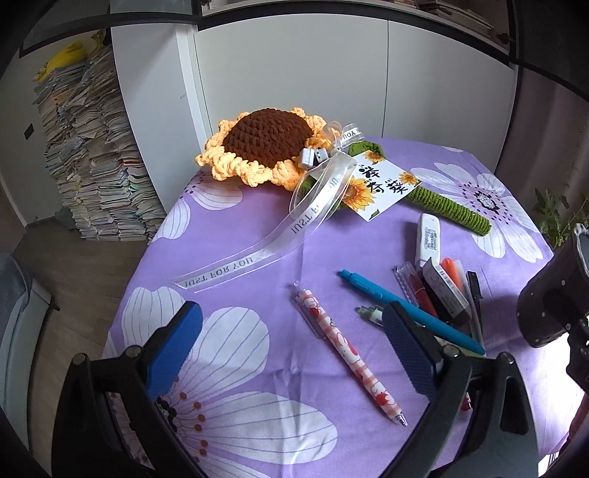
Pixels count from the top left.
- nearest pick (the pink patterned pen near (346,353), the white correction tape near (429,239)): The pink patterned pen
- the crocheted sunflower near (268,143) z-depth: 10 inches
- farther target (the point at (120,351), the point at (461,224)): The point at (461,224)
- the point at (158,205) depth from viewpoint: 33 inches
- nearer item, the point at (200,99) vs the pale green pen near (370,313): The pale green pen near (370,313)
